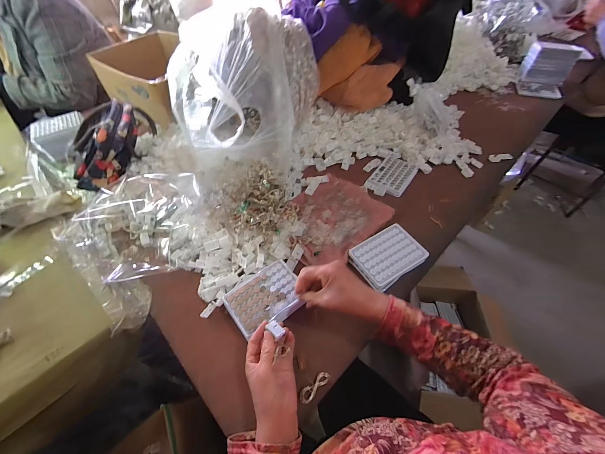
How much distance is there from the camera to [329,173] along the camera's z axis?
0.699 meters

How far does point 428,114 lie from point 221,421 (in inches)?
30.89

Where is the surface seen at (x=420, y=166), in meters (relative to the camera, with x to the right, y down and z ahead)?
(0.311, -0.158, 0.707)

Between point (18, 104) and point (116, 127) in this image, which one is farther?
point (18, 104)

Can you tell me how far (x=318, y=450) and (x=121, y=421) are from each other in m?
0.665

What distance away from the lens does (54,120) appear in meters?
0.761

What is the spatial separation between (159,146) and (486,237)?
4.954 feet

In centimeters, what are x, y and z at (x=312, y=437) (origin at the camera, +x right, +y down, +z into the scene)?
(2.2, 44.8, 57.2)

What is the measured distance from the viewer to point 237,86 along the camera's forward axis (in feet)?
1.780

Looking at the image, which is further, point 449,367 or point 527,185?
point 527,185

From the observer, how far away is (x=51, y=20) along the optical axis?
0.841 m

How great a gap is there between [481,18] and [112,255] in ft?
4.897

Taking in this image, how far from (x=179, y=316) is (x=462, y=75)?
116.3 cm

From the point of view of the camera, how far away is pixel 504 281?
4.388 ft

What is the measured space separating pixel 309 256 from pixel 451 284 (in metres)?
0.861

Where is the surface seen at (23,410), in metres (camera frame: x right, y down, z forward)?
(-0.415, 0.272, 0.398)

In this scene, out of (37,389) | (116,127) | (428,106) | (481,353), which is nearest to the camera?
(481,353)

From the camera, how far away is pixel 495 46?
3.411 feet

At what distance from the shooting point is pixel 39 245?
576 mm

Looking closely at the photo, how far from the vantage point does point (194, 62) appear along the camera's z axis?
1.921 ft

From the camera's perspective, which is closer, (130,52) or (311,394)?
(311,394)

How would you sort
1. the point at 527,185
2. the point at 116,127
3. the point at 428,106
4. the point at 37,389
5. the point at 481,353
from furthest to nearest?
the point at 527,185
the point at 428,106
the point at 116,127
the point at 37,389
the point at 481,353

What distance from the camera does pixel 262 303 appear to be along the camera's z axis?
1.521ft
